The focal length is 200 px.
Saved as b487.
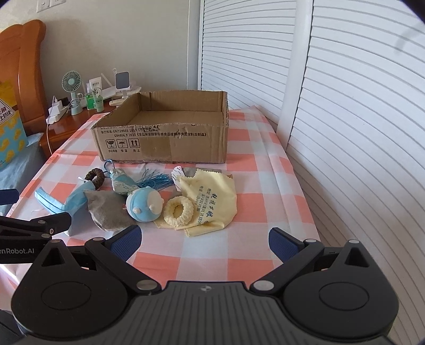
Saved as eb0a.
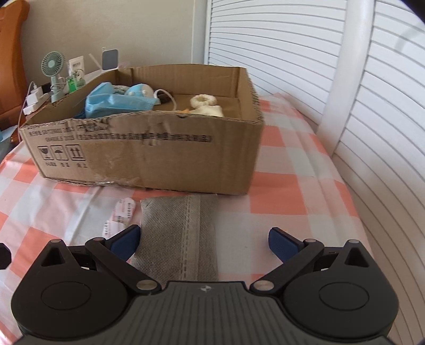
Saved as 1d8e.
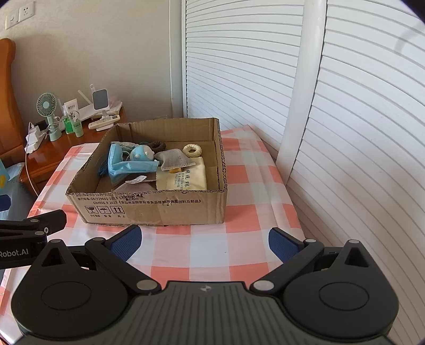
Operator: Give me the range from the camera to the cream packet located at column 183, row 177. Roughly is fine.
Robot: 15 inches
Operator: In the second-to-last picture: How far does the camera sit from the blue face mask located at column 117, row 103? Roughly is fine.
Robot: 8 inches
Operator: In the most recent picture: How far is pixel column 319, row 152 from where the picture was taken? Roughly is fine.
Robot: 13 inches
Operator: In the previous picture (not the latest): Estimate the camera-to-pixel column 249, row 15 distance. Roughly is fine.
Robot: 17 inches
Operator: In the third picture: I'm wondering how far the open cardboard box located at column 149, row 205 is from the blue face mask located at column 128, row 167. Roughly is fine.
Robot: 4 inches
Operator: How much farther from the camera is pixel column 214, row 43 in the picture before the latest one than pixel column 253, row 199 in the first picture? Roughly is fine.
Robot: 16 inches
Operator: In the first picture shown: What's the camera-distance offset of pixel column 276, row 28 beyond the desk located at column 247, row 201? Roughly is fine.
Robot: 4 inches
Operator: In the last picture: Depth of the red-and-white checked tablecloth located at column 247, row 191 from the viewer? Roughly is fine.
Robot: 15 inches
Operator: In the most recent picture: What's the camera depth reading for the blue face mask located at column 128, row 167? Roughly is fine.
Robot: 13 inches
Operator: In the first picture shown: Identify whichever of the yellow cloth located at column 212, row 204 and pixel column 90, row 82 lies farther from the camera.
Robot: Pixel column 90, row 82
